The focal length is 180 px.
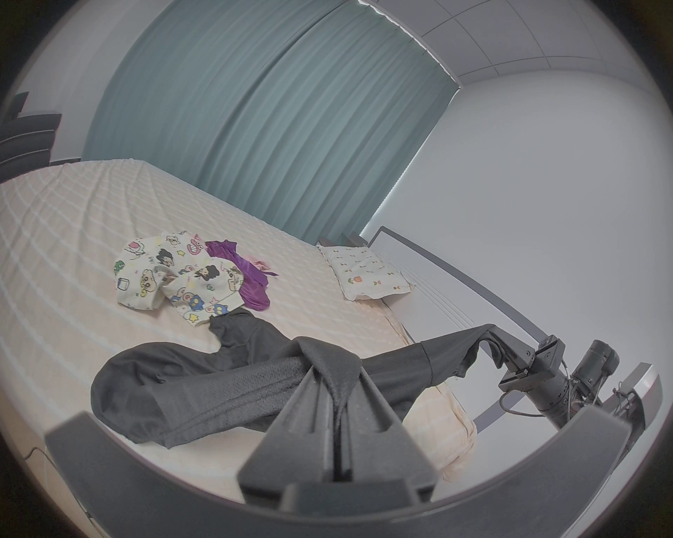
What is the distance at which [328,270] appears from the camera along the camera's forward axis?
1.12m

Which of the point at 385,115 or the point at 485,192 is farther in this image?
the point at 385,115

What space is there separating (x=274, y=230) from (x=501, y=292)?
4.439 ft

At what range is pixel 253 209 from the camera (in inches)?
59.48

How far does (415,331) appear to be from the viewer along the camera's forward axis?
892 mm

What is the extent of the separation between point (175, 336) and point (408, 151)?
2148 mm

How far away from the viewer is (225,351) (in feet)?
1.01

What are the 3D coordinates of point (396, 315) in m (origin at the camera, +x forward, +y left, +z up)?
(1.037, -0.359, -0.278)

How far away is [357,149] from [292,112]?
0.66 metres

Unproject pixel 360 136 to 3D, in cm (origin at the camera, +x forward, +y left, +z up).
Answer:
(143.2, -22.4, 122.3)

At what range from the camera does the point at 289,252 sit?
1.02 meters

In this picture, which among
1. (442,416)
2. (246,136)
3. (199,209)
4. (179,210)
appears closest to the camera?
(442,416)

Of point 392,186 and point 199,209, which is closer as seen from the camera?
point 199,209

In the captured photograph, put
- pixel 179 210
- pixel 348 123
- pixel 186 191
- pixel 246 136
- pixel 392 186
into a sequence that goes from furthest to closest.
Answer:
pixel 392 186
pixel 348 123
pixel 246 136
pixel 186 191
pixel 179 210

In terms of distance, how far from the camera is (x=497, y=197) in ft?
2.47

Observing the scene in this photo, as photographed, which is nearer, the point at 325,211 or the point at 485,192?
the point at 485,192

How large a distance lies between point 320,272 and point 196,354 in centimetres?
81.0

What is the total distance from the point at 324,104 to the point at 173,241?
1625mm

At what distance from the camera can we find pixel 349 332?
2.196 feet

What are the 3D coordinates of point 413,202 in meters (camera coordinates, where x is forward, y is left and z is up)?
(1.357, -0.630, 0.538)

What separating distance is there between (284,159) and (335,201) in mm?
612

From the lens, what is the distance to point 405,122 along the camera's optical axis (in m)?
1.43

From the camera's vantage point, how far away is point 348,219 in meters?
1.82
